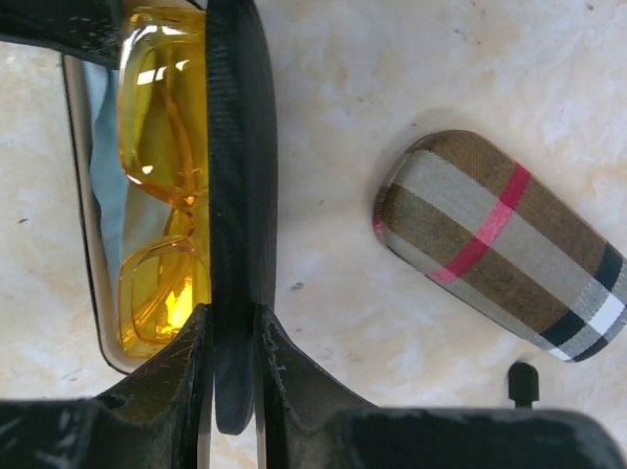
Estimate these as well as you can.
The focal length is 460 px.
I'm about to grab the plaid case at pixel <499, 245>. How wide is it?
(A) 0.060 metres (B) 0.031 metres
(A)
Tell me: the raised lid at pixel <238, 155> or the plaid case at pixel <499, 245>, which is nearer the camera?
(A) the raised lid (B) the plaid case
(A)
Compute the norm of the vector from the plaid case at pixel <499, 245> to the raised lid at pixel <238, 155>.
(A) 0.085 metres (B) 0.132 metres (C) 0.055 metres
(B)
